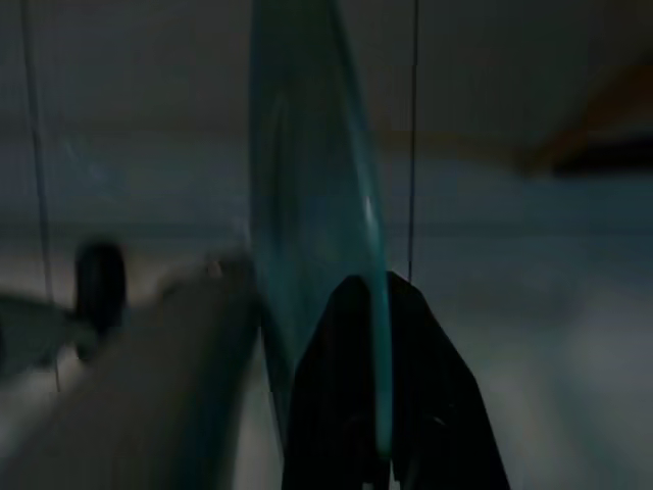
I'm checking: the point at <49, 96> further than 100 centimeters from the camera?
no

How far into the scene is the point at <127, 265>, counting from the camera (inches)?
24.6

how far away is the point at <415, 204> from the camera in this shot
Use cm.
65.2

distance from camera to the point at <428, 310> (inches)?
3.2

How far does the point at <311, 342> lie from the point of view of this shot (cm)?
7.9

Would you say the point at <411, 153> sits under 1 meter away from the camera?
yes

